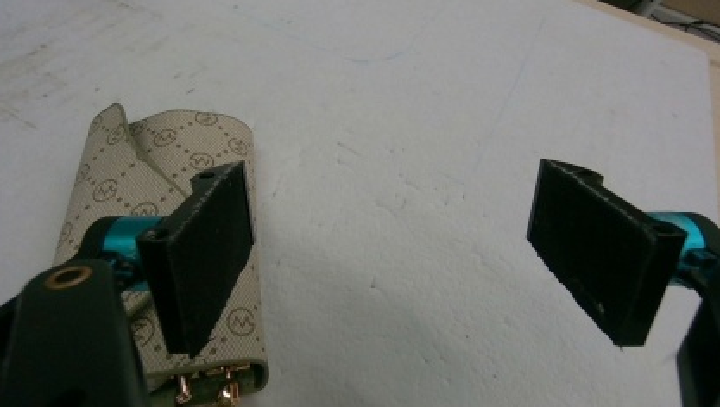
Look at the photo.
<question>At what distance from the camera does the beige monogram pouch at pixel (x=159, y=169) appear (cm)? Round it.</question>
<answer>13</answer>
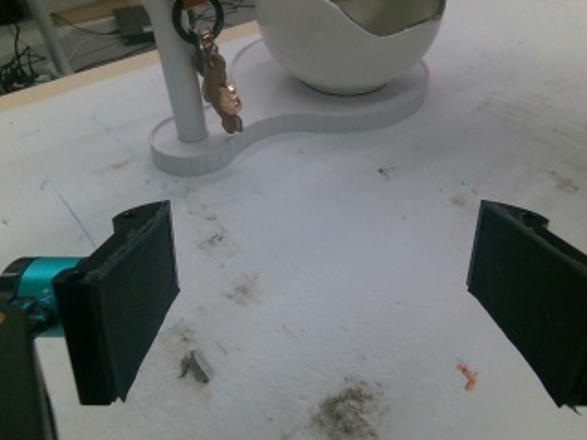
<question>At what distance from the camera does the spot at pixel (x=516, y=285) appear (cm)? Round it.</question>
<answer>9</answer>
